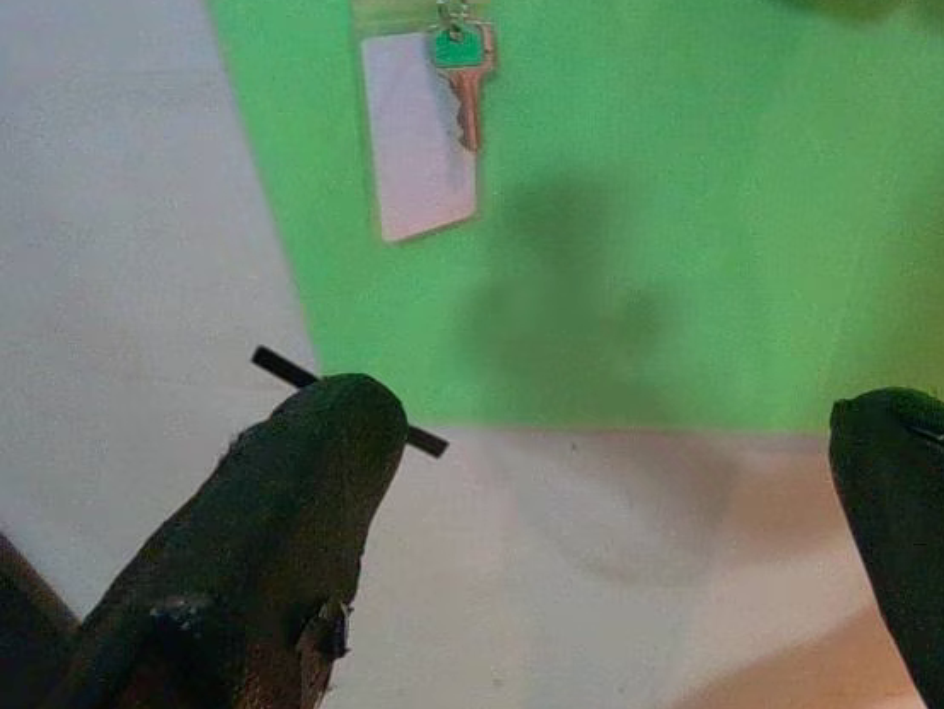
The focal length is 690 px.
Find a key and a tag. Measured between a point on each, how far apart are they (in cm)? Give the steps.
Key: at (464, 51), depth ≈ 26.6 cm
Tag: at (426, 174), depth ≈ 28.5 cm
Offset in the image plane ≈ 4.6 cm
Depth offset = 28.5 − 26.6 = 1.9 cm
Total distance = √(offset in the image plane² + depth offset²) = √(4.6² + 1.9²) = 5.0 cm
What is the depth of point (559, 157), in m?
0.31
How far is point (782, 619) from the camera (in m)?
0.55
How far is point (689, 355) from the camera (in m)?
0.38
